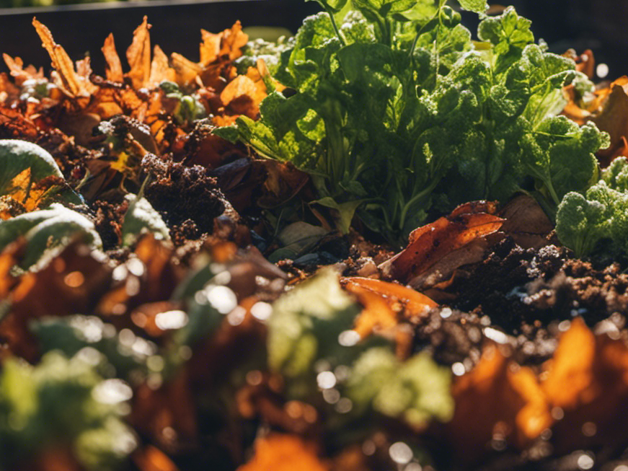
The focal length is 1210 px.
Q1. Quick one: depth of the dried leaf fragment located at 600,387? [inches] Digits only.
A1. 20.7

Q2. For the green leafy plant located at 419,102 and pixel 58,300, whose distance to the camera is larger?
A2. green leafy plant located at 419,102

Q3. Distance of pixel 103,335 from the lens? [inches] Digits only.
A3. 20.4

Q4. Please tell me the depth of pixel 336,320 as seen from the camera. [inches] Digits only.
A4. 20.3

